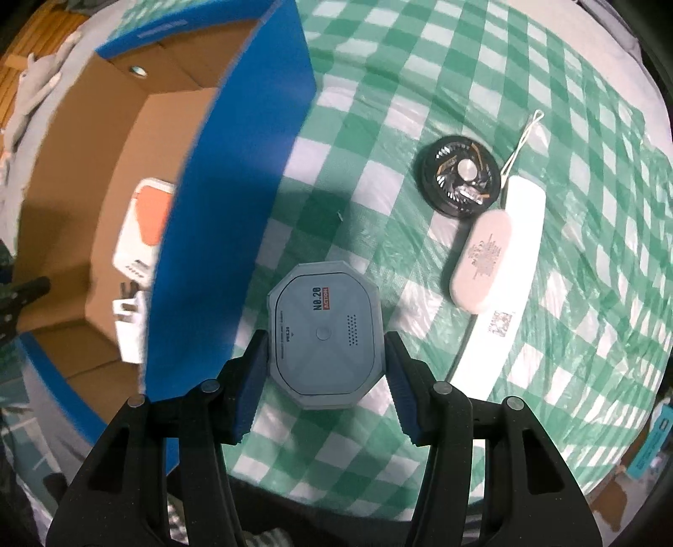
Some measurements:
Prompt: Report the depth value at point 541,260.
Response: Roughly 6.2 inches.

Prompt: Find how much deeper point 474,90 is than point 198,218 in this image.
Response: Roughly 2.2 inches.

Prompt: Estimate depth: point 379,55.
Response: Roughly 6.5 inches.

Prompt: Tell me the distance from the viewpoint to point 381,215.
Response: Roughly 7.0 inches.

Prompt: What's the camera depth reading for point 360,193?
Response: Roughly 7.1 inches.

